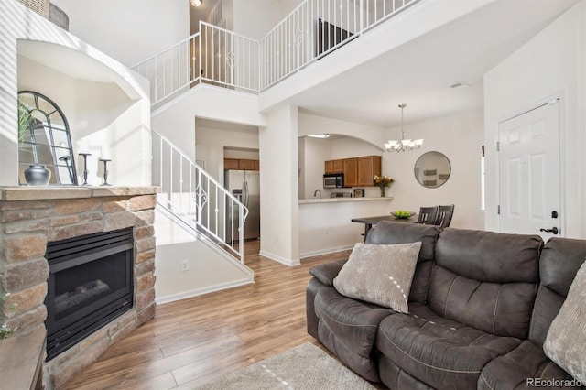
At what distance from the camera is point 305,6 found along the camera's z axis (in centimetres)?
527

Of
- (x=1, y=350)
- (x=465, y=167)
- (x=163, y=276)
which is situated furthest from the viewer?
(x=465, y=167)

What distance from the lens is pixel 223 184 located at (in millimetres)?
6109

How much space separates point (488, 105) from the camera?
3361 mm

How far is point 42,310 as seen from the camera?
5.58 feet

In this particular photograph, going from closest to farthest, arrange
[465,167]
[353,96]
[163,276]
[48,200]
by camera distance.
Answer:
[48,200]
[163,276]
[353,96]
[465,167]

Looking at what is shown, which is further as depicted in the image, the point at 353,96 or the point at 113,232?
the point at 353,96

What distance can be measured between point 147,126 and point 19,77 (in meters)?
1.10

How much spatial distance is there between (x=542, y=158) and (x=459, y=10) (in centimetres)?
158

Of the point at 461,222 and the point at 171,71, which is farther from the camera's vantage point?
the point at 461,222

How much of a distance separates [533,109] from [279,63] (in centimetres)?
410

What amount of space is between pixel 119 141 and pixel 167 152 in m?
1.05

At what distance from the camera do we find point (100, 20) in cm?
408

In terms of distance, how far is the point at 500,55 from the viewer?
9.54 feet

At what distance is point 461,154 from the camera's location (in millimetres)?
5199

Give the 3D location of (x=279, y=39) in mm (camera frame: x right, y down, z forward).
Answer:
(-254, -2969, 5254)

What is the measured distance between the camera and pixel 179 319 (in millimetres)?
2680

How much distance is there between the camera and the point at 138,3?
14.5ft

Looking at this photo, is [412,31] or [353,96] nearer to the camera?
[412,31]

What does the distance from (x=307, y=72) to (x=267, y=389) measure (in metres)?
3.51

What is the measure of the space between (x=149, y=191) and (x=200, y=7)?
244 inches

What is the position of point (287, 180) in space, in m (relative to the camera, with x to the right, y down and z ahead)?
(-0.08, -0.23, 4.54)

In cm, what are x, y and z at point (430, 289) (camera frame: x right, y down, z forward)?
(102, 70, 203)
